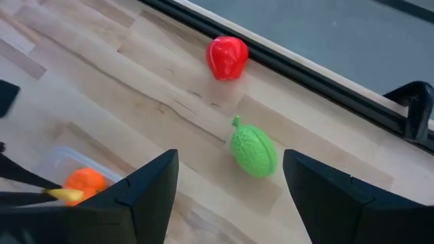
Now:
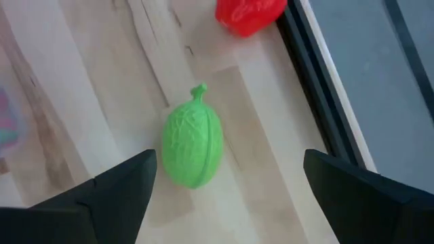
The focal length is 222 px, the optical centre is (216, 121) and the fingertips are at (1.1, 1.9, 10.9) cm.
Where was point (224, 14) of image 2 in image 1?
[220, 75]
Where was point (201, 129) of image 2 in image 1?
[252, 137]
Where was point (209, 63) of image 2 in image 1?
[229, 104]
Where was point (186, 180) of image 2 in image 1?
[264, 171]
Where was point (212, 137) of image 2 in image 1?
[261, 137]
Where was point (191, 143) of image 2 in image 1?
[253, 147]
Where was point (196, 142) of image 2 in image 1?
[254, 145]
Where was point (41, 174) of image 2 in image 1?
[185, 226]
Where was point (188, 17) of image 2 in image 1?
[201, 89]
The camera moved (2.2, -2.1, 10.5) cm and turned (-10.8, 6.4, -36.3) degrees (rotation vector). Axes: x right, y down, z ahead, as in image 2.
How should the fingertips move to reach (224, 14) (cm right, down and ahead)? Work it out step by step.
In image 1: (220, 75)
Lens distortion: small
With the camera's turn undone = (220, 75) rotated by (10.8, -6.4, 36.3) degrees = (238, 36)
Parallax in y = 36 − 14 = 22 px
Pixels from centre = 36 − 121 = -85 px
Depth = (focal length × move down − pixels from centre × move ahead) / parallax = (222 × (-2.1) − (-85) × 10.5) / 22 = (-466.2 − (-892.5)) / 22 = 426.3 / 22 = 19.4 cm
Right of the camera = (x − centre x) × depth / focal length = (224 − 216) × 19.4 / 222 = 0.7 cm
Down from the camera = (y − centre y) × depth / focal length = (14 − 121) × 19.4 / 222 = -9.4 cm
From the fingertips = (right, down, depth) − fingertips = (0.7, -9.4, 19.4) − (1.1, 1.9, 10.9) = (-0.4, -11.3, 8.5) cm
Would closing now pinch that exact spot? no
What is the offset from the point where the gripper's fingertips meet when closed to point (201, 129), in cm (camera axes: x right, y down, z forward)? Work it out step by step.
In image 1: (252, 137)
Lens distortion: small
With the camera's turn undone = (252, 137) rotated by (10.8, -6.4, 36.3) degrees = (225, 108)
Parallax in x = 225 − 201 = 24 px
Pixels from centre = 225 − 216 = 9 px
Depth = (focal length × move right − pixels from centre × move ahead) / parallax = (222 × 2.2 − 9 × 10.5) / 24 = (488.4 − 94.5) / 24 = 393.9 / 24 = 16.4 cm
Right of the camera = (x − centre x) × depth / focal length = (201 − 216) × 16.4 / 222 = -1.1 cm
Down from the camera = (y − centre y) × depth / focal length = (129 − 121) × 16.4 / 222 = 0.6 cm
From the fingertips = (right, down, depth) − fingertips = (-1.1, 0.6, 16.4) − (1.1, 1.9, 10.9) = (-2.2, -1.3, 5.5) cm
Would closing now pinch that exact spot? no
